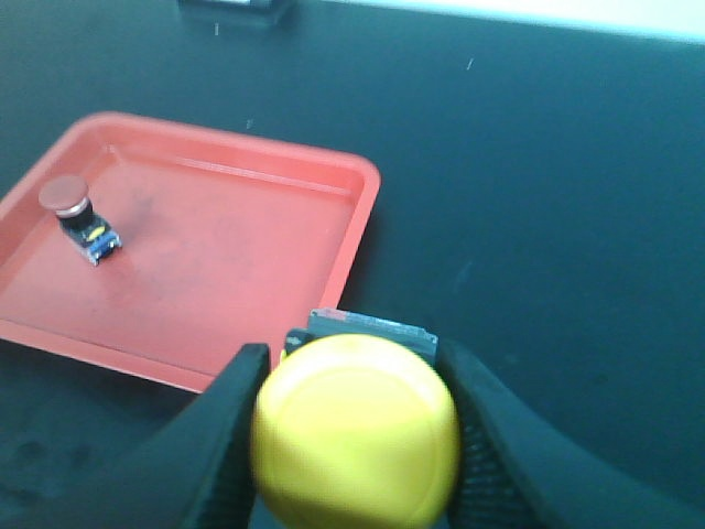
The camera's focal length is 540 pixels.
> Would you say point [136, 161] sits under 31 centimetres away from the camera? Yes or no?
No.
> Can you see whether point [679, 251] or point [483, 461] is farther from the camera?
Point [679, 251].
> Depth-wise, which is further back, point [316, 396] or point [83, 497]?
Point [316, 396].
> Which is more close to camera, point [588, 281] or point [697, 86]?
Point [588, 281].
